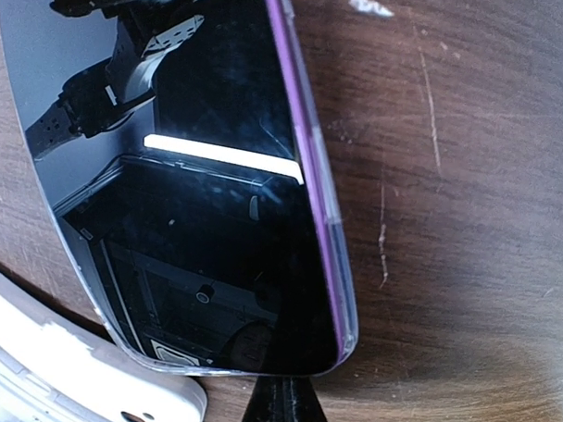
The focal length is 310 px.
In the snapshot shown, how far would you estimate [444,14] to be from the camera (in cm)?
5.2

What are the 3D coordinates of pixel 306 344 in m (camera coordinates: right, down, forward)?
(0.006, 0.035, 0.077)

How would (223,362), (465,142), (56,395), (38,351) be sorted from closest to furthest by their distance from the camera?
(465,142), (223,362), (38,351), (56,395)

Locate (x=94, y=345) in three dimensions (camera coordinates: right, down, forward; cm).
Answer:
(-7.1, 5.1, 9.7)

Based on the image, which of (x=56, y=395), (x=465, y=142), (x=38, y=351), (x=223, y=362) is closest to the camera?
(x=465, y=142)

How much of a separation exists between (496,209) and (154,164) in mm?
82

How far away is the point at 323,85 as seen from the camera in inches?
2.43

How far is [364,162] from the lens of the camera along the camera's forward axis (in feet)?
0.218

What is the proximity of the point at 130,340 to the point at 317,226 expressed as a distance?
0.072m

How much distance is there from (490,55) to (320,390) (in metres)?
0.110

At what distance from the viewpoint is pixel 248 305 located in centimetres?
7.5

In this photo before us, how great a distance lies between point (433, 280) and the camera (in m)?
0.074

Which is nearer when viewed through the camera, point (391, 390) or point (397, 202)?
point (397, 202)

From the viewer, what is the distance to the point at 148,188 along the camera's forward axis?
0.068 meters

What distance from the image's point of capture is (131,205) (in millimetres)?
70

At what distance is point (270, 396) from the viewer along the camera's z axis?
0.073 m

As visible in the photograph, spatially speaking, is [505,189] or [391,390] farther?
[391,390]

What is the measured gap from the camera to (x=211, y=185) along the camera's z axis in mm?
66

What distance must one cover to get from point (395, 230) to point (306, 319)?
0.101ft

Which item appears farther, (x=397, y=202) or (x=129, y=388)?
(x=129, y=388)

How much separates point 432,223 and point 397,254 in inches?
0.45

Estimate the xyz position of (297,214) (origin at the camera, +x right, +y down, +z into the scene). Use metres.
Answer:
(0.003, 0.001, 0.067)

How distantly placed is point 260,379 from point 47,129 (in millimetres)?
89
